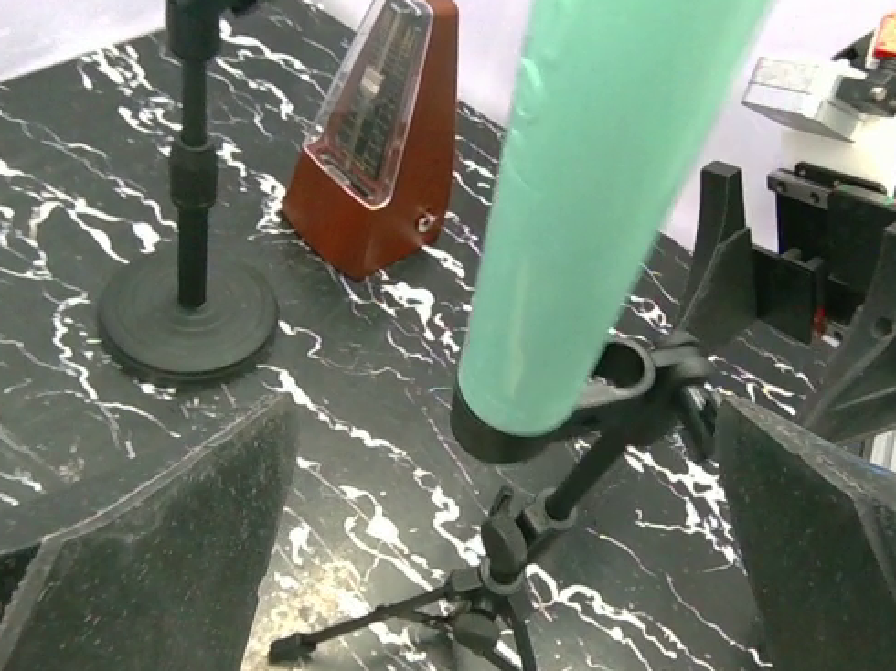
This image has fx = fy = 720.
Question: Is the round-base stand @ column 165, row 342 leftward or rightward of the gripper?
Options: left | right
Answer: left

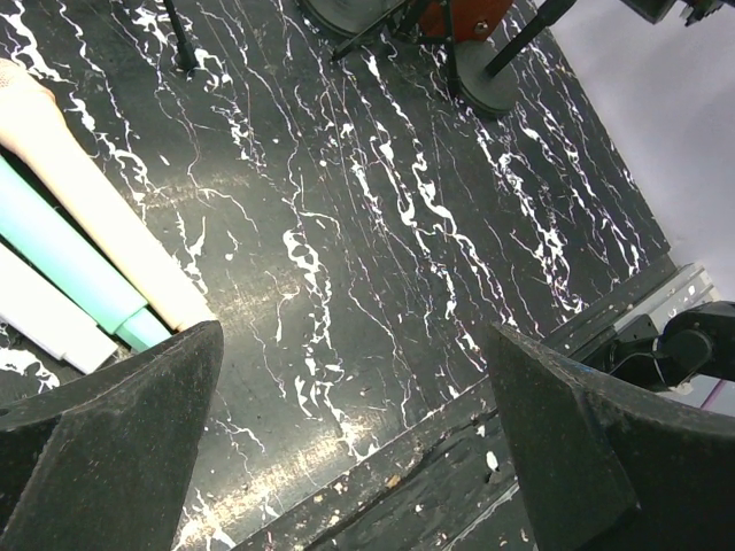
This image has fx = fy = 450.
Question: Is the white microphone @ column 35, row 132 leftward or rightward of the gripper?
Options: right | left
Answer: left

